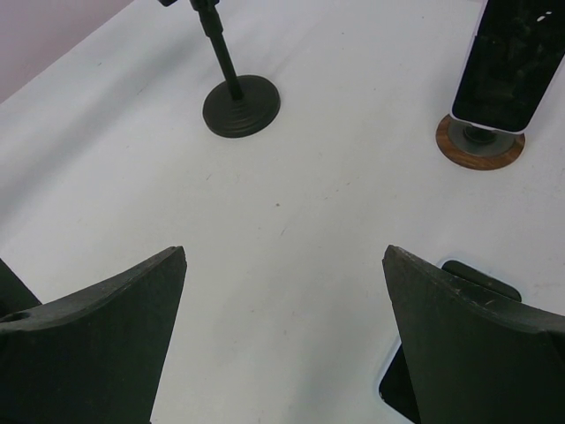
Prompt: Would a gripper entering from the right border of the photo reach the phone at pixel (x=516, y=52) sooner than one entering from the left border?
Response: Yes.

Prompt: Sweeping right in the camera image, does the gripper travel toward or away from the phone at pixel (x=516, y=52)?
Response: Toward.

